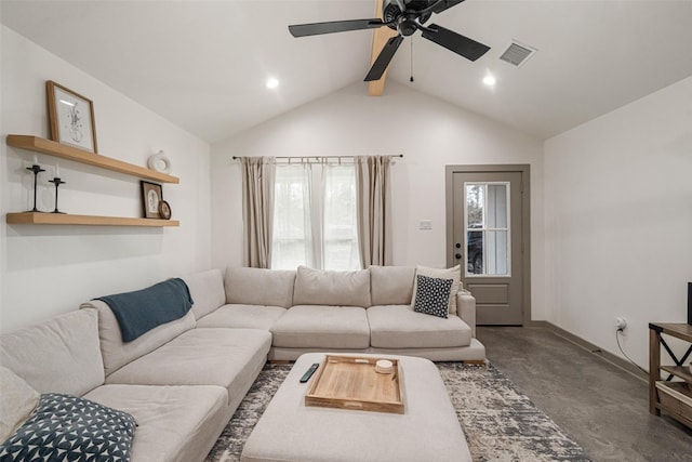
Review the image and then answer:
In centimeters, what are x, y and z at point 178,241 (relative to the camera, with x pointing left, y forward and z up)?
(187, 325, -12)

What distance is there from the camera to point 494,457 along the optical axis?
1.65 meters

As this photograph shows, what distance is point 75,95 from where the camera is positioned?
1.99m

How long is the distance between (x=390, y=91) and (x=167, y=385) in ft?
12.9

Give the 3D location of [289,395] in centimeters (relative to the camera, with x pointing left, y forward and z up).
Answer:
(31, 159, -90)

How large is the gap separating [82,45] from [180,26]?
0.62 metres

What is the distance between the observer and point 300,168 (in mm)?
3883

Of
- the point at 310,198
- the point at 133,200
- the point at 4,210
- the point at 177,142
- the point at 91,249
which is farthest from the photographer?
the point at 310,198

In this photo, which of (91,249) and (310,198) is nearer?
(91,249)

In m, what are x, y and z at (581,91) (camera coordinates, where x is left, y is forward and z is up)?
(-2.20, 2.72, 1.31)

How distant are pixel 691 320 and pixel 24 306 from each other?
428 cm

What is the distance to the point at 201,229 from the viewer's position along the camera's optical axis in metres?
3.73

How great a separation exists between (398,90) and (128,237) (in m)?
3.53

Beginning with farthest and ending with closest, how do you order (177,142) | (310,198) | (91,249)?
1. (310,198)
2. (177,142)
3. (91,249)

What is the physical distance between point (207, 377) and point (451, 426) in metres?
1.40

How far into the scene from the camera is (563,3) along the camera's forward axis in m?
2.03

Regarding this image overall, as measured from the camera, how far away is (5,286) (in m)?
1.60

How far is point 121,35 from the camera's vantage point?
1.96m

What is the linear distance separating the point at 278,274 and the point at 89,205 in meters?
1.87

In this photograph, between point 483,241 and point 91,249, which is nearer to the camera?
point 91,249

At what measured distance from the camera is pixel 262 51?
2.66 meters

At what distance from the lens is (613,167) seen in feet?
9.20
